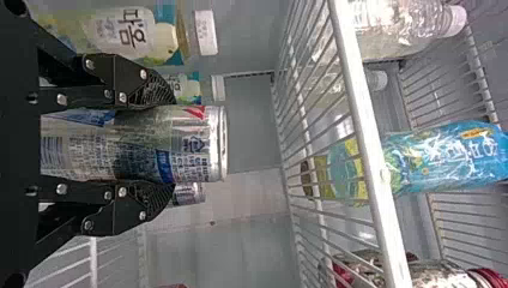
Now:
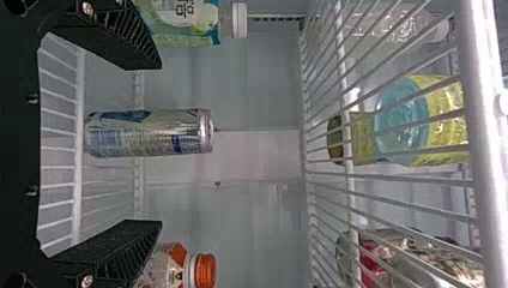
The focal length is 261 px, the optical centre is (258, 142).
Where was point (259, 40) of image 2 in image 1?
[238, 92]
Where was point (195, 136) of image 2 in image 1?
[189, 190]
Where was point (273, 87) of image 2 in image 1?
[254, 132]
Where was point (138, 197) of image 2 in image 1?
[141, 243]
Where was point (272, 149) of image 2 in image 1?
[258, 187]
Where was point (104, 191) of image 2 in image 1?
[112, 243]
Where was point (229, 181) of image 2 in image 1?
[222, 220]
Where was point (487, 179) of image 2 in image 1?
[381, 226]
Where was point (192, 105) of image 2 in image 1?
hidden
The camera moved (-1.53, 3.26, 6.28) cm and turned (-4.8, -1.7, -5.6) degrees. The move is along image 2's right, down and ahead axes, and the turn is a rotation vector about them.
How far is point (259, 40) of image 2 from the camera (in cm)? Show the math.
In image 1: (238, 92)
Lens distortion: small
With the camera's turn undone = (238, 92) rotated by (4.8, 1.7, 5.6) degrees = (252, 68)
Parallax in y = 68 - 40 = 28 px
Pixels from centre = 68 - 142 = -74 px
Depth = (focal length · move down - pixels from centre · move ahead) / parallax = (261 · 3.26 - (-74) · 6.28) / 28 = (850.86 - (-464.72)) / 28 = 1315.58 / 28 = 47.0 cm
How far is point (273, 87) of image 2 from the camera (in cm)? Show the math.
In image 1: (254, 132)
Lens distortion: small
With the camera's turn undone = (254, 132) rotated by (4.8, 1.7, 5.6) degrees = (264, 110)
Parallax in y = 110 - 87 = 23 px
Pixels from centre = 110 - 142 = -32 px
Depth = (focal length · move down - pixels from centre · move ahead) / parallax = (261 · 3.26 - (-32) · 6.28) / 23 = (850.86 - (-200.96)) / 23 = 1051.82 / 23 = 45.7 cm
